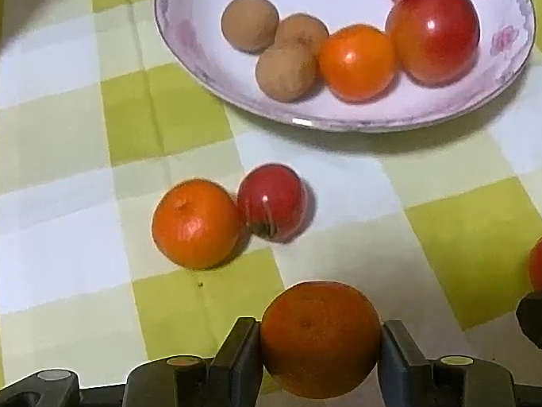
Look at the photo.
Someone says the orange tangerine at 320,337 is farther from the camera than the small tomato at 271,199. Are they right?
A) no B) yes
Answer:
A)
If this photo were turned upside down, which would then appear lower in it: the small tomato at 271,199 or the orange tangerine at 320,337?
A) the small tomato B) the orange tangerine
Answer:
A)
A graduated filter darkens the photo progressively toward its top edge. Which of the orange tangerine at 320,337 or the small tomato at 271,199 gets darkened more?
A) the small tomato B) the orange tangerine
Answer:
A)
